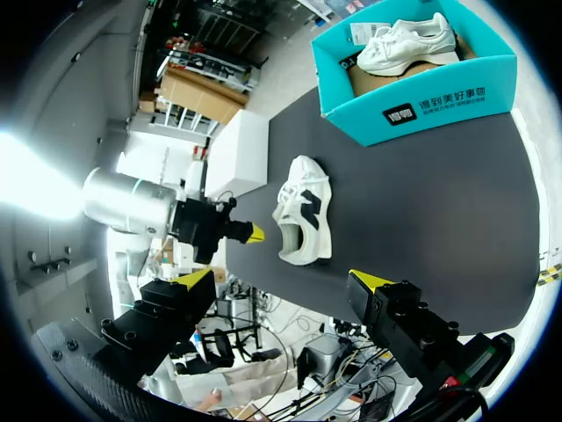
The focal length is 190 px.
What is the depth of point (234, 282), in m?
2.248
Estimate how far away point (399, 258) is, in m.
0.302
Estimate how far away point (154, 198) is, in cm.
25.7
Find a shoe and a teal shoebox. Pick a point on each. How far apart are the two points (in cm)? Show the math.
Shoe: pixel (305, 195), depth ≈ 43.2 cm
Teal shoebox: pixel (378, 109), depth ≈ 25.0 cm
Offset across the image ≈ 17.3 cm
Depth offset = 43.2 − 25.0 = 18.2 cm
Straight-line distance = √(offset across the image² + depth offset²) = √(17.3² + 18.2²) = 25.1 cm
